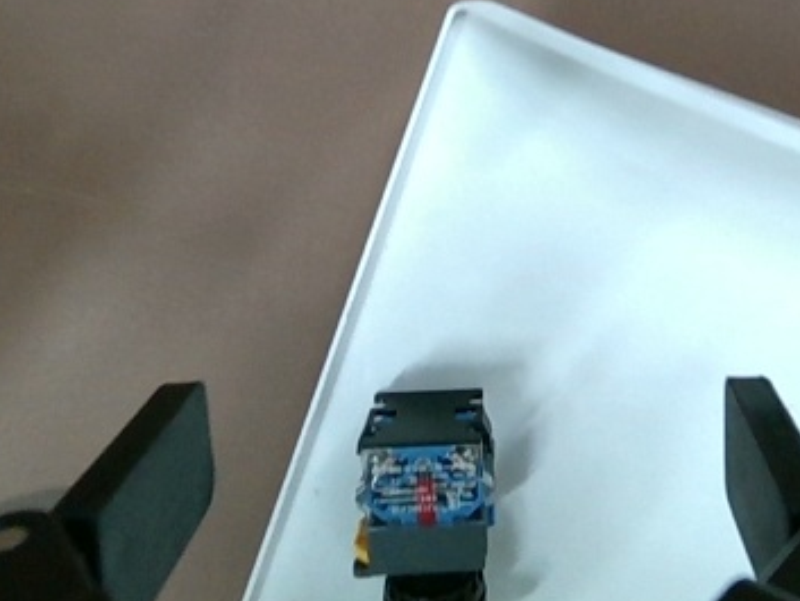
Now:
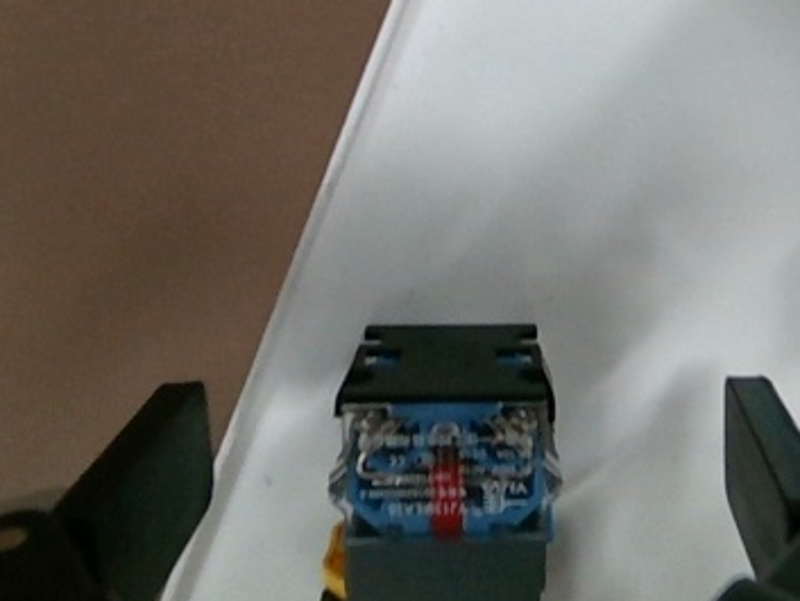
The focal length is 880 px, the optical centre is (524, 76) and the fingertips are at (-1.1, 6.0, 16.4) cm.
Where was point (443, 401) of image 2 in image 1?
[421, 445]
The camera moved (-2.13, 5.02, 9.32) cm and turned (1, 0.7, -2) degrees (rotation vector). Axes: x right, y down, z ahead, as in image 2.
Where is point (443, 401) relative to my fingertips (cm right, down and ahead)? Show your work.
Same point in image 1: (421, 445)
Lens distortion: small
With the camera's turn undone = (421, 445) rotated by (-1, -0.7, 2) degrees = (396, 460)
Disparity in y = 460 − 401 = 59 px
Pixels from centre = 460 − 76 = 384 px
Depth = (focal length × move down − pixels from centre × move ahead) ÷ disparity = (880 × 5.02 − 384 × 9.32) ÷ 59 = (4417.6 − 3578.88) ÷ 59 = 838.72 ÷ 59 = 14.2 cm
Right of the camera = (x − centre x) × depth ÷ focal length = (443 − 524) × 14.2 ÷ 880 = -1.3 cm
Down from the camera = (y − centre y) × depth ÷ focal length = (401 − 76) × 14.2 ÷ 880 = 5.2 cm
From the fingertips = (right, down, depth) − fingertips = (-1.3, 5.2, 14.2) − (-1.1, 6.0, 16.4) = (-0.2, -0.8, -2.2) cm
Between the fingers? yes
